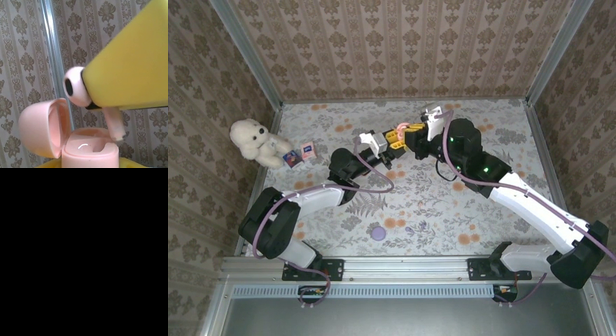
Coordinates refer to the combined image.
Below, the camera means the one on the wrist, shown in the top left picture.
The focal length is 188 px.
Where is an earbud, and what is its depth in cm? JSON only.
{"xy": [78, 86], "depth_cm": 6.4}
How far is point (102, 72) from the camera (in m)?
0.062
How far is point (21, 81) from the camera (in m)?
0.667
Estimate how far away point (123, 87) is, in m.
0.059
